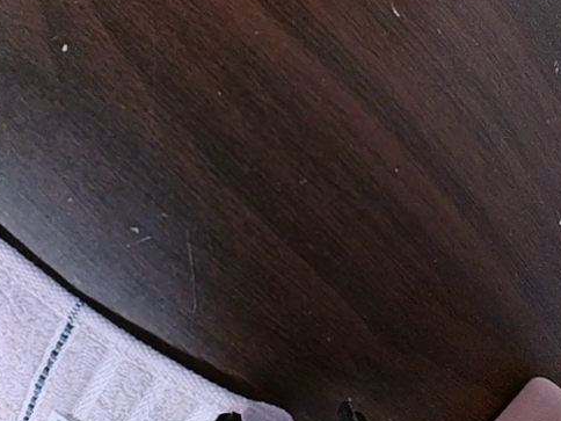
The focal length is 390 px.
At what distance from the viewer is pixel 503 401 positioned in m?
0.111

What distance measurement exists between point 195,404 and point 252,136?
75 millimetres

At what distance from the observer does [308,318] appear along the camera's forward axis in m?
0.099

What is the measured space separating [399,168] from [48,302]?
0.099 meters

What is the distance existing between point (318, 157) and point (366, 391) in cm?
6.8

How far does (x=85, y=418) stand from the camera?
0.099 m

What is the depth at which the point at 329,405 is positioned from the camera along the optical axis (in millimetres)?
104

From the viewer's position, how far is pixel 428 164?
0.313 feet

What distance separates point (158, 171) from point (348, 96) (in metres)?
0.049

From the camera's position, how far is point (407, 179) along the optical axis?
0.313 ft

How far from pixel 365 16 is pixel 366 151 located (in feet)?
0.112

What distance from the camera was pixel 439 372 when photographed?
0.106 m

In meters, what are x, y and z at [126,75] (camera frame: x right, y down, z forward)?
(-0.037, -0.032, 0.086)

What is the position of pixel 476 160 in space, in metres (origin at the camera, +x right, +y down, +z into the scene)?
(0.053, -0.014, 0.096)

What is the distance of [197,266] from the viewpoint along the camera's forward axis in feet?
0.310

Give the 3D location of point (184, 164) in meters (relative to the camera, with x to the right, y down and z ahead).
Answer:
(-0.022, -0.011, 0.090)

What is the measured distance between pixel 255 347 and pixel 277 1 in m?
0.087

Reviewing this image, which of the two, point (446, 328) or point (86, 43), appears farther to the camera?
point (446, 328)

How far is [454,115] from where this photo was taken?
94 millimetres
